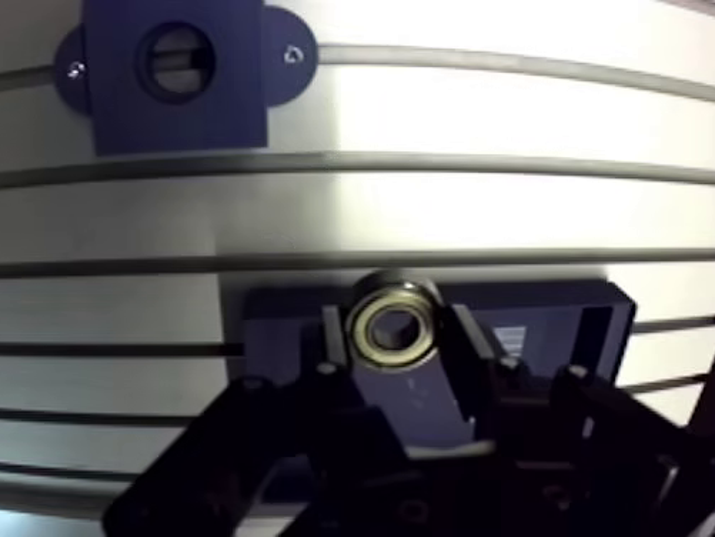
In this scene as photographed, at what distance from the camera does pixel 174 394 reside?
293 mm

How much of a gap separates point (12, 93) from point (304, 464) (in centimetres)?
26.2

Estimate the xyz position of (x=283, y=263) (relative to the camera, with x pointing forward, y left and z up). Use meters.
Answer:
(0.273, 0.037, 0.003)

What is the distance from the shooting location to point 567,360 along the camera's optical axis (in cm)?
31.0

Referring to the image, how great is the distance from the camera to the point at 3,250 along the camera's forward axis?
24.3 cm

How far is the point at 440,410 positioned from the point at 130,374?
0.179 m

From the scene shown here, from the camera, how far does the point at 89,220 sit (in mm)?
245

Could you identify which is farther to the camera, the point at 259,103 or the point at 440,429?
the point at 440,429

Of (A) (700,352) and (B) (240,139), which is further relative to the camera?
(A) (700,352)

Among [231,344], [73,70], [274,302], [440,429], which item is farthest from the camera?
[440,429]

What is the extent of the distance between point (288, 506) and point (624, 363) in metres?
0.239

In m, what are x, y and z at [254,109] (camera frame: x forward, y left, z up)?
(0.213, 0.041, 0.065)

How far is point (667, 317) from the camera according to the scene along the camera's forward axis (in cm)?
31.9

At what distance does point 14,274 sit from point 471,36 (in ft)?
0.863

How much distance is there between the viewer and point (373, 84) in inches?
9.40

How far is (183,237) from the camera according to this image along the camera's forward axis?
0.256 meters

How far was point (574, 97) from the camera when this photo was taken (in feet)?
0.828
